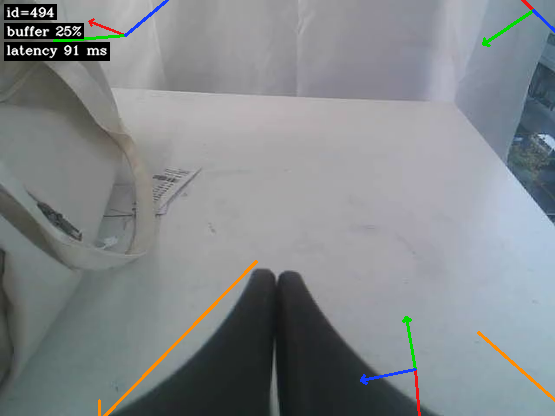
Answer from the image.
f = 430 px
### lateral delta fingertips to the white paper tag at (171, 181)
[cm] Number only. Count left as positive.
11.5

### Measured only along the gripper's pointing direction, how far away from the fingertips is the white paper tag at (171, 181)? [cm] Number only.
36.1

